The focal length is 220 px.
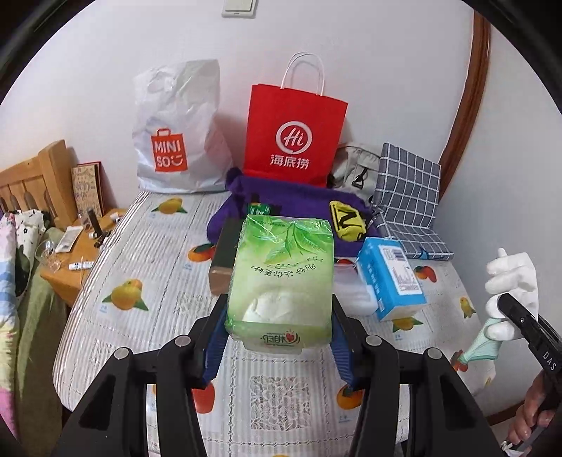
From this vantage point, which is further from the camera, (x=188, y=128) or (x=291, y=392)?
(x=188, y=128)

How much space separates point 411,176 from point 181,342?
2.084 ft

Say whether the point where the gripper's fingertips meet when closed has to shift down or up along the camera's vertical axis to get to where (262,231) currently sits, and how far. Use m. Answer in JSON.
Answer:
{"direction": "up", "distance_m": 0.042}

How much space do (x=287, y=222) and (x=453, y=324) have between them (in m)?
0.49

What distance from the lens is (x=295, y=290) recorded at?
103 millimetres

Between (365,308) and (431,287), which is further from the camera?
(431,287)

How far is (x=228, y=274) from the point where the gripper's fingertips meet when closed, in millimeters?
170

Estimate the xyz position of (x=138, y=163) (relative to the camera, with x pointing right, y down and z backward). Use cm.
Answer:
(-34.0, -19.7, -42.0)

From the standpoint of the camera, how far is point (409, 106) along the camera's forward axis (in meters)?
0.50

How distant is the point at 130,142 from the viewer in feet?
1.75

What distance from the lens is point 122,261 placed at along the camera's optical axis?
32.8cm

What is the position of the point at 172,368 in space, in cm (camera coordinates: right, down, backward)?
(-3.7, 4.3, -6.0)

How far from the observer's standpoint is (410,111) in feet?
1.67

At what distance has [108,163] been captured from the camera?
0.57 m

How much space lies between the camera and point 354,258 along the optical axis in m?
0.44

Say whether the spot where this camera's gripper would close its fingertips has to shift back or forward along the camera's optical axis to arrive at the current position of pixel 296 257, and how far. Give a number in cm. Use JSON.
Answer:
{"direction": "back", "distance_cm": 1.8}

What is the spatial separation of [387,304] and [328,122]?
415mm

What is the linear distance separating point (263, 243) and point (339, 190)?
53.0cm

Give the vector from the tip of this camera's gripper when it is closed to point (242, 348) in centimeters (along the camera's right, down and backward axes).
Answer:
(-4.8, 10.9, -14.2)

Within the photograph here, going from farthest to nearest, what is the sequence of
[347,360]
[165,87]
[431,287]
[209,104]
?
[431,287] → [209,104] → [165,87] → [347,360]

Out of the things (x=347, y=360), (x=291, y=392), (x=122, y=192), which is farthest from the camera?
(x=122, y=192)

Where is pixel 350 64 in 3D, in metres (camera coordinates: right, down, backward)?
(0.206, -0.505, -0.425)

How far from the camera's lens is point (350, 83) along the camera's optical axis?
467 mm

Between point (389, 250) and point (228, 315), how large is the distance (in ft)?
1.24

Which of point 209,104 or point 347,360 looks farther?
point 209,104

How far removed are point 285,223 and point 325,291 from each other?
4.7cm

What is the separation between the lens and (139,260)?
33.9 cm
